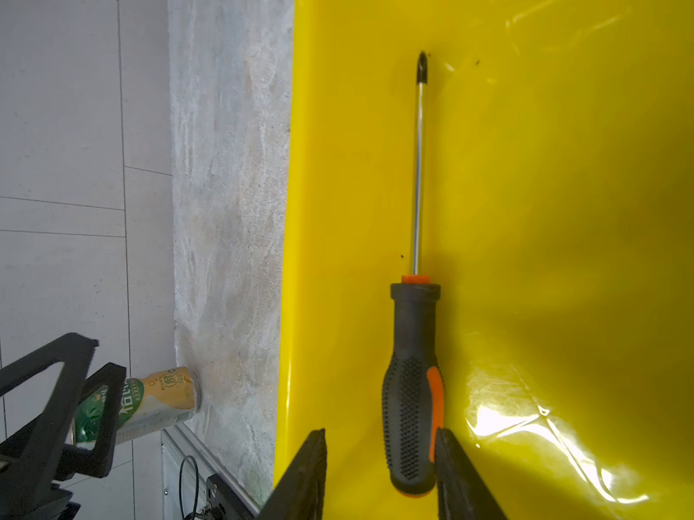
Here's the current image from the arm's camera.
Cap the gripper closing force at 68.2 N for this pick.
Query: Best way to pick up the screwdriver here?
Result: Close the fingers across the sides of the thick handle and keep clear of the thin shaft so it doesn't pivot.
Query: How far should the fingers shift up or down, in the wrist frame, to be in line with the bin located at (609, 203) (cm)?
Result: Up 6.1 centimeters
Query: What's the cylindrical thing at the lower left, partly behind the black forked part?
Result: A green and orange printed can
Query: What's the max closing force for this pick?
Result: 68.2 N
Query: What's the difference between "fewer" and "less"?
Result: "Fewer" goes with things you can count, while "less" goes with amounts you can't count individually.
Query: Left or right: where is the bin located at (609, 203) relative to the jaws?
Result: Right
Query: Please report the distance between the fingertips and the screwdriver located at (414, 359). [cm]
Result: 3.5 centimeters
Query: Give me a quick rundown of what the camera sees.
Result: A screwdriver with a black and orange handle lies on a shiny yellow tray-like surface, with dark gripper fingers at the bottom edge. To the left there's a grey mottled surface, pale floor tiles, a printed can and another black forked part.
